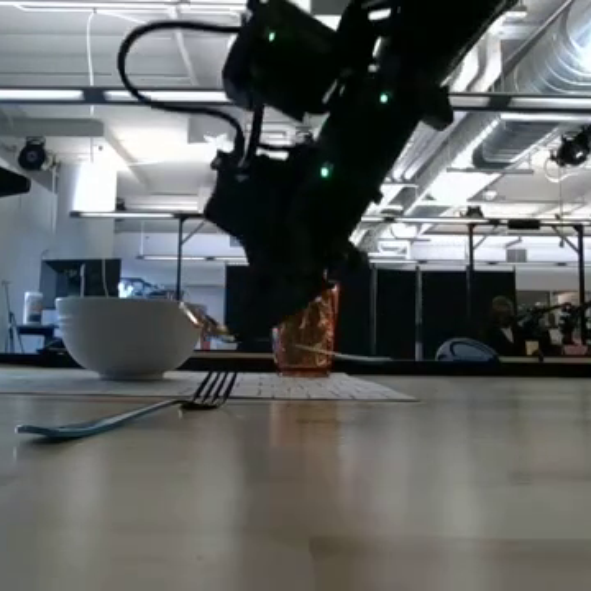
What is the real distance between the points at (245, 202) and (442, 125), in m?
0.16
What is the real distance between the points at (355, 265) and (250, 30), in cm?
18.8
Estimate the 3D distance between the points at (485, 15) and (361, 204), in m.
0.14
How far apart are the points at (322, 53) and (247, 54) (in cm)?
5.0
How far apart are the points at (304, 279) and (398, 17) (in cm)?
17.5
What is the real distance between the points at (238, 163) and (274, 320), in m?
0.12
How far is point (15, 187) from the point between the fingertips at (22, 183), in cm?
0.9
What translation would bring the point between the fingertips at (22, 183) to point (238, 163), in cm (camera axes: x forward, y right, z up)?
-5.0, 17.3, 0.3
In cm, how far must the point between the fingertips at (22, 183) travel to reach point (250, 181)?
18.5
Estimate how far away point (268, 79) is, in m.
0.36
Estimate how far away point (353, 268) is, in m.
0.43
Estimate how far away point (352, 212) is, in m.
0.37
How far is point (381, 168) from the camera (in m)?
0.37
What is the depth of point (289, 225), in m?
0.30
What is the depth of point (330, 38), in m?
0.37
